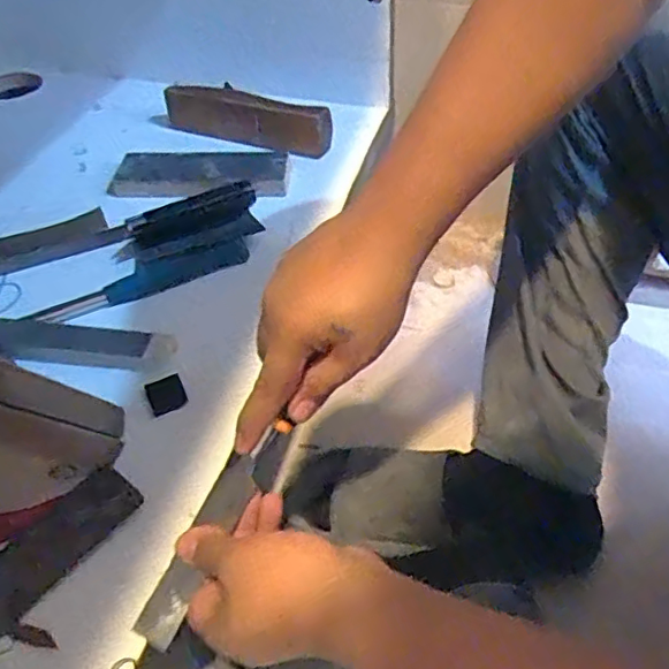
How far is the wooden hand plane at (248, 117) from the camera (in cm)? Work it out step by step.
Edges: (164, 100), (333, 136)
Real span ≈ 19.9 cm
Apparent span = sqrt((333 - 164)^2 + (136 - 100)^2) = 173 px
Focal length ≈ 650 px
Distance from the camera = focal length * real span / apparent span = 650 * 19.9 / 173 = 74.8 cm
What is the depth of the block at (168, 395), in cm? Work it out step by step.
Edges: (147, 402), (185, 388)
Real span ≈ 3.1 cm
Apparent span = sqrt((185 - 147)^2 + (402 - 388)^2) = 40 px
Distance from the camera = focal length * real span / apparent span = 650 * 3.1 / 40 = 50.4 cm
